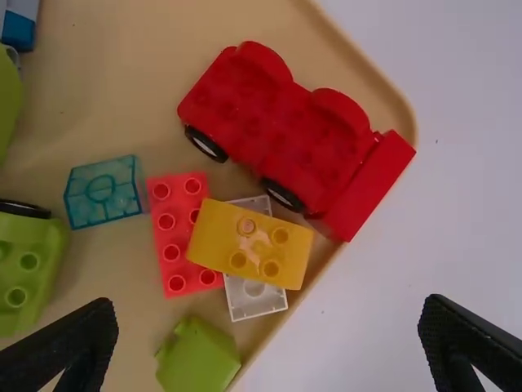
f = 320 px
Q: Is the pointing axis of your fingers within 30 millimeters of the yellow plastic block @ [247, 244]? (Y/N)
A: Y
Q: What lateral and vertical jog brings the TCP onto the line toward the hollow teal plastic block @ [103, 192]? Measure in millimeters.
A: left by 77 millimeters / up by 11 millimeters
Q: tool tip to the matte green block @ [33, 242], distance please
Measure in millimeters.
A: 117 millimeters
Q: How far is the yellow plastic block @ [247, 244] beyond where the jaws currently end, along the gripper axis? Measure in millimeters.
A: 56 millimeters
